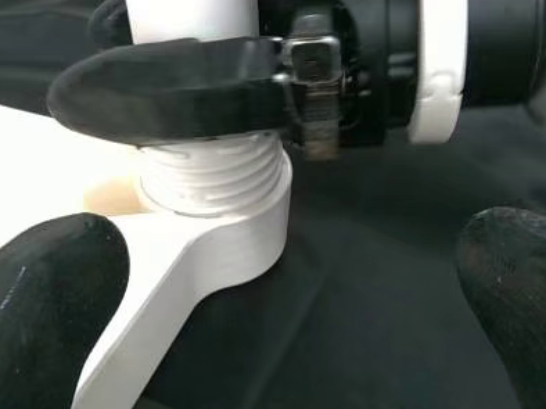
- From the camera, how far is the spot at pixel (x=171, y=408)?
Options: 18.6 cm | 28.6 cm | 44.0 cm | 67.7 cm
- 18.6 cm
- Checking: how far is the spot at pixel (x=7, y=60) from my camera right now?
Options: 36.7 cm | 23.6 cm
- 36.7 cm
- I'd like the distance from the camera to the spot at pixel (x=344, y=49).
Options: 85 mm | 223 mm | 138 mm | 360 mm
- 138 mm
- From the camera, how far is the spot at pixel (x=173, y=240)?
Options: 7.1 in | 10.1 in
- 7.1 in
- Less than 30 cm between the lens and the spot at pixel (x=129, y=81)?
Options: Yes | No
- Yes
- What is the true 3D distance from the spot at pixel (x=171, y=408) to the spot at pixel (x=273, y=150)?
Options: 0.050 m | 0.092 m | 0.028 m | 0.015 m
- 0.092 m
